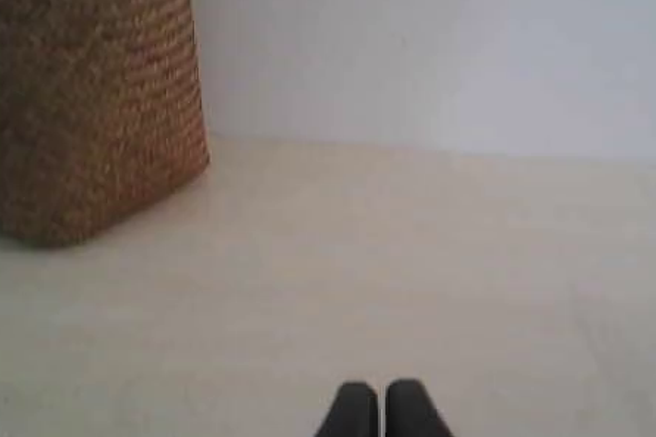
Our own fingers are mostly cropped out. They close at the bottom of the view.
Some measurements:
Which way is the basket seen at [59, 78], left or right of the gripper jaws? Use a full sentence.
In this image, the basket seen at [59, 78] sits on the gripper's left.
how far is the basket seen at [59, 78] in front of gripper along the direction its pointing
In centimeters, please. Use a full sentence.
The gripper's remaining advance to be level with the basket seen at [59, 78] is 35.4 cm.
